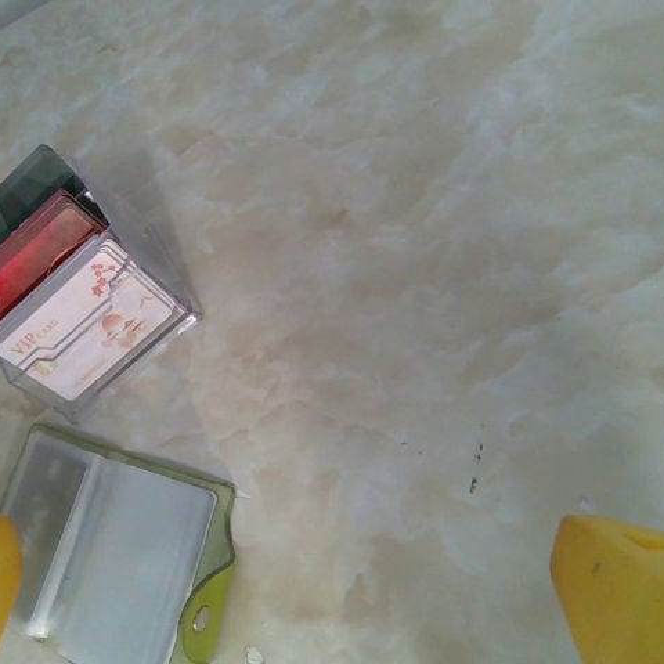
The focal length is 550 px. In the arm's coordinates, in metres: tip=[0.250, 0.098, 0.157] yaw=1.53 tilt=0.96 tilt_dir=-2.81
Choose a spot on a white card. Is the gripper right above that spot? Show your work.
White card: pixel (71, 298)
Going straight down, the gripper lands at: (457, 560)
Offset right in the picture ≈ -0.177 m
Offset up in the picture ≈ 0.133 m
Picture right, in the arm's axes = (cos(yaw), sin(yaw)) = (cos(1.53), sin(1.53)) = (0.041, 0.999)
Picture up, in the arm's axes = (-sin(yaw), cos(yaw)) = (-0.999, 0.041)
Move = offset right × picture right + offset up × picture up = -0.177 × (0.041, 0.999) + 0.133 × (-0.999, 0.041) = (-0.140, -0.171) m
Goal = tip + move = (0.250, 0.098) + (-0.140, -0.171) = (0.110, -0.073) m
Distance to move = √((-0.140)² + (-0.171)²) = 0.221 m
Lined up (within 0.02 m)? 0.221 ≥ 0.02, so no
